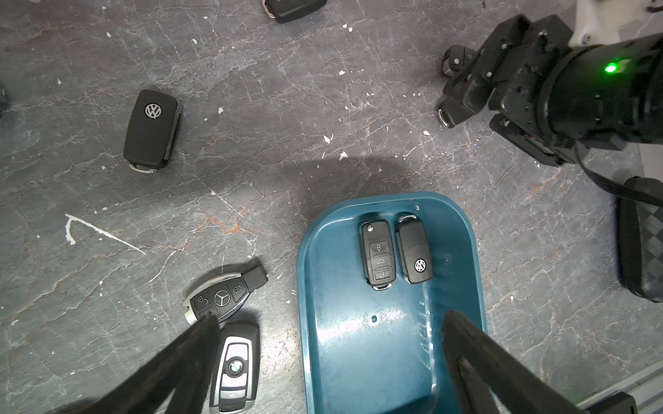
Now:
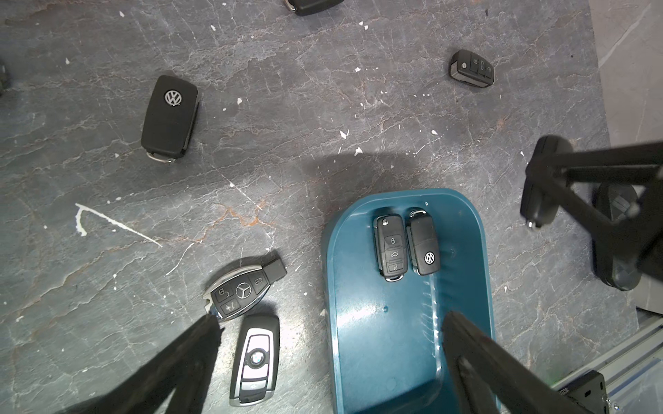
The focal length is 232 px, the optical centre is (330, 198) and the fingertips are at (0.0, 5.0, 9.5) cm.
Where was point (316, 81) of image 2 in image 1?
[298, 86]
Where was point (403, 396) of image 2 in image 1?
[395, 411]
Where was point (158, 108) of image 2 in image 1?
[139, 121]
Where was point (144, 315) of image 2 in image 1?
[128, 320]
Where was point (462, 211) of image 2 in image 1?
[454, 215]
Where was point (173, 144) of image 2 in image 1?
[153, 155]
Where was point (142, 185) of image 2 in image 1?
[126, 195]
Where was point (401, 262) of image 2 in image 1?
[388, 269]
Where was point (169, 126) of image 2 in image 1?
[149, 138]
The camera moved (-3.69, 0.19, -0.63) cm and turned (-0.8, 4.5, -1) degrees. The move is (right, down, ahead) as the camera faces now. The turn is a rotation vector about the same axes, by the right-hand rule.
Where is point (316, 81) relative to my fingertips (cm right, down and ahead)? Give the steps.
In image 1: (298, 86)
Lens distortion: small
Without the rotation = (298, 86) rotated by (0.8, -4.5, 1) degrees = (281, 80)
Parallax in x = 281 - 316 = -35 px
Pixels from centre = 281 - 330 = -49 px
Depth = (focal length * move right - pixels from centre * move ahead) / parallax = (232 * (-3.69) - (-49) * (-0.63)) / (-35) = (-856.08 - 30.87) / (-35) = -886.95 / (-35) = 25.3 cm
Right of the camera ~ -1.5 cm
Down from the camera ~ -12.0 cm
Offset = (right, down, depth) - fingertips = (-1.5, -12.0, 25.3) - (0.0, 5.0, 9.5) = (-1.5, -17.0, 15.8) cm
Between the fingers? no
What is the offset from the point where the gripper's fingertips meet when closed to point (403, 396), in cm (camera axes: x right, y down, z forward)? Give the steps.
In image 1: (395, 411)
Lens distortion: small
Without the rotation = (395, 411) rotated by (0.8, -4.5, 1) degrees = (371, 402)
Parallax in x = 371 - 403 = -32 px
Pixels from centre = 371 - 330 = 41 px
Depth = (focal length * move right - pixels from centre * move ahead) / parallax = (232 * (-3.69) - 41 * (-0.63)) / (-32) = (-856.08 - (-25.83)) / (-32) = -830.25 / (-32) = 25.9 cm
Right of the camera ~ 8.2 cm
Down from the camera ~ 20.8 cm
Offset = (right, down, depth) - fingertips = (8.2, 20.8, 25.9) - (0.0, 5.0, 9.5) = (8.2, 15.8, 16.4) cm
Between the fingers? no
